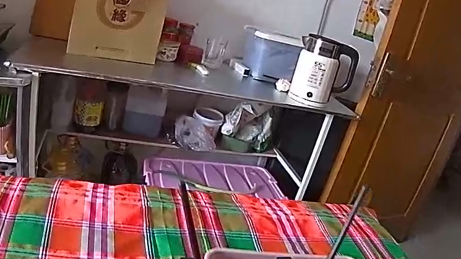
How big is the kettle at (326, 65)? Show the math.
Physical size ≈ 23.5 cm
Opposite edges: (315, 104), (334, 39)
Size in pixels = √((334 − 315)² + (104 − 39)²) = 68 px
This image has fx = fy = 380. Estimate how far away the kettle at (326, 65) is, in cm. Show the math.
Depth = focal length × physical size / size in pixels = 380 × 23.5 / 68 = 131.3 cm
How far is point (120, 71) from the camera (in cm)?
110.5
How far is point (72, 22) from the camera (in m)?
1.076
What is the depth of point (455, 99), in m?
1.616
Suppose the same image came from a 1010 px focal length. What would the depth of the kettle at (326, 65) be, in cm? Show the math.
Depth = focal length × physical size / size in pixels = 1010 × 23.5 / 68 = 349.0 cm
